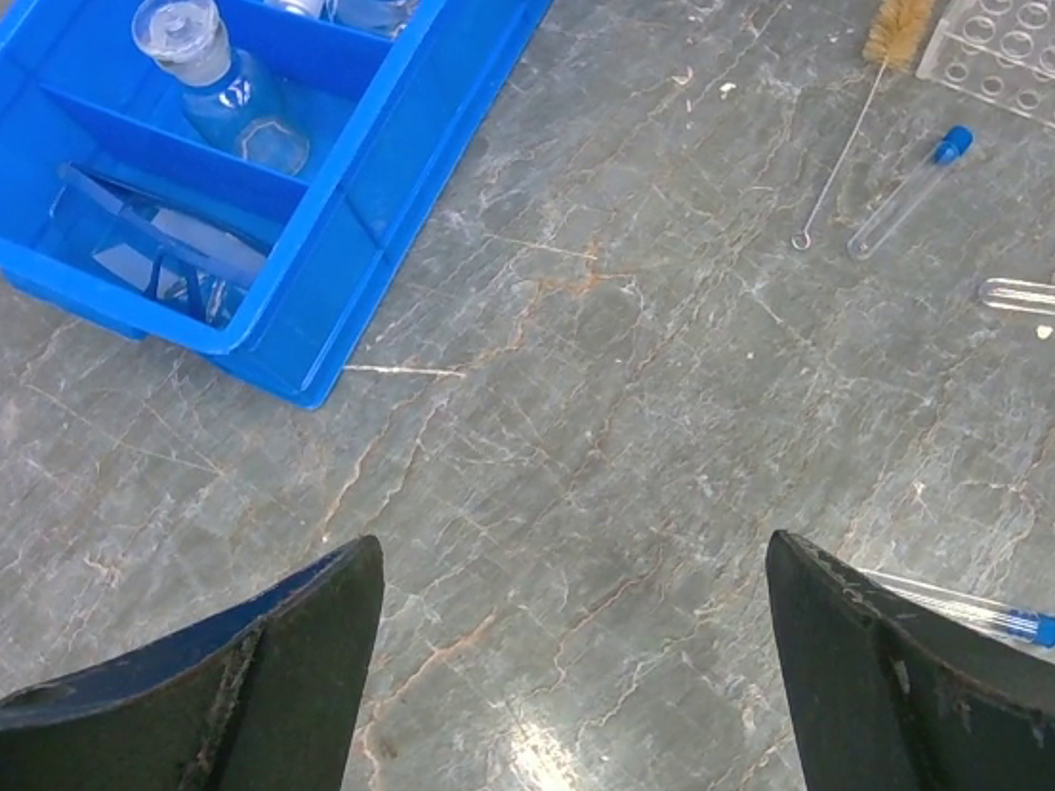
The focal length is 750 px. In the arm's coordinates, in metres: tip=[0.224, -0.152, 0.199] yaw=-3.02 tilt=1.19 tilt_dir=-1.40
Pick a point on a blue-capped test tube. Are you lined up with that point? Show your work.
Blue-capped test tube: pixel (930, 172)
Where the gripper would land if it went straight down: (626, 629)
Offset right in the image ≈ 0.158 m
Offset up in the image ≈ 0.221 m
Image right, in the arm's axes = (cos(yaw), sin(yaw)) = (cos(-3.02), sin(-3.02)) = (-0.993, -0.121)
Image up, in the arm's axes = (-sin(yaw), cos(yaw)) = (0.121, -0.993)
Move = offset right · image right + offset up · image up = 0.158 · (-0.993, -0.121) + 0.221 · (0.121, -0.993) = (-0.130, -0.239) m
Goal = tip + move = (0.224, -0.152) + (-0.130, -0.239) = (0.094, -0.391) m
Length of the move = √((-0.130)² + (-0.239)²) = 0.272 m
Lined up (within 0.02 m)? 0.272 ≥ 0.02, so no
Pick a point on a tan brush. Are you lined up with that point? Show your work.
Tan brush: pixel (901, 35)
Where the gripper would land if it went straight down: (626, 629)
Offset right in the image ≈ 0.149 m
Offset up in the image ≈ 0.293 m
Image right, in the arm's axes = (cos(yaw), sin(yaw)) = (cos(-3.02), sin(-3.02)) = (-0.993, -0.121)
Image up, in the arm's axes = (-sin(yaw), cos(yaw)) = (0.121, -0.993)
Move = offset right · image right + offset up · image up = 0.149 · (-0.993, -0.121) + 0.293 · (0.121, -0.993) = (-0.113, -0.309) m
Goal = tip + move = (0.224, -0.152) + (-0.113, -0.309) = (0.111, -0.461) m
Length of the move = √((-0.113)² + (-0.309)²) = 0.329 m
Lined up (within 0.02 m)? 0.329 ≥ 0.02, so no
